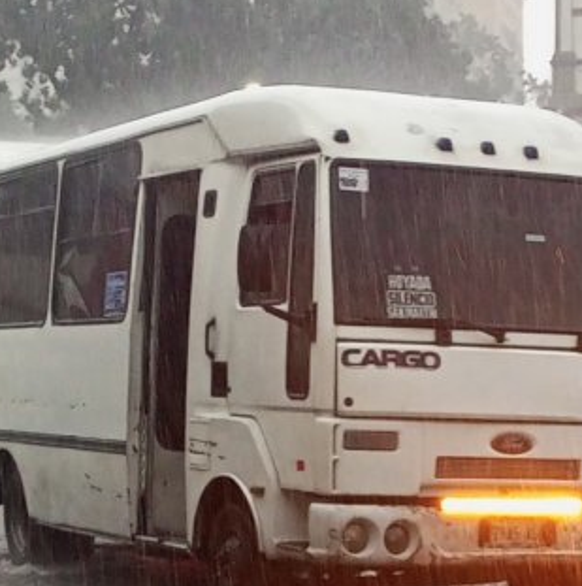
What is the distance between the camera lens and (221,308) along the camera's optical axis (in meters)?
10.3

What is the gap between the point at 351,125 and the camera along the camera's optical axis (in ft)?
32.0

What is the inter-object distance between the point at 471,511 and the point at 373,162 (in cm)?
184

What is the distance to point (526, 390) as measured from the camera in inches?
382

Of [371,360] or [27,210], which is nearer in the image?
[371,360]

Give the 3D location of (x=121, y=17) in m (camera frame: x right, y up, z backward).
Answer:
(-4.31, 7.00, -48.66)

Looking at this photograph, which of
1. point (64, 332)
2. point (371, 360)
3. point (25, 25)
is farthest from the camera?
point (25, 25)

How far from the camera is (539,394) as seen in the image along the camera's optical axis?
9732 millimetres

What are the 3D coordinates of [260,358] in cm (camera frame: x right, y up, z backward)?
(-16, -34, -985)

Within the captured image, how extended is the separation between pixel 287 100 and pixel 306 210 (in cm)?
67

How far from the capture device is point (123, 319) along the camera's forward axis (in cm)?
1145

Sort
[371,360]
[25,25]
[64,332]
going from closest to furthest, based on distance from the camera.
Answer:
[371,360] < [64,332] < [25,25]

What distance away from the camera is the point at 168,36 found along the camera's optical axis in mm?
48699

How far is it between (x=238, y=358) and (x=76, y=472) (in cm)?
251

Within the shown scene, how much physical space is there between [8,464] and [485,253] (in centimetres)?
523

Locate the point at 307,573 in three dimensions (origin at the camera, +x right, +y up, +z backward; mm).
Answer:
(88, -1467, -9906)

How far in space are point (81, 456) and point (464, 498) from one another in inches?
132

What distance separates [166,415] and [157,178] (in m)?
1.40

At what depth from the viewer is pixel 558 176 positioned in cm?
1020

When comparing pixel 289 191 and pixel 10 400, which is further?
pixel 10 400

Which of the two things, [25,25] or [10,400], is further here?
[25,25]

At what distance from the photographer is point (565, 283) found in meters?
10.0

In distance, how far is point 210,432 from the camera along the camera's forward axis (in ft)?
33.9
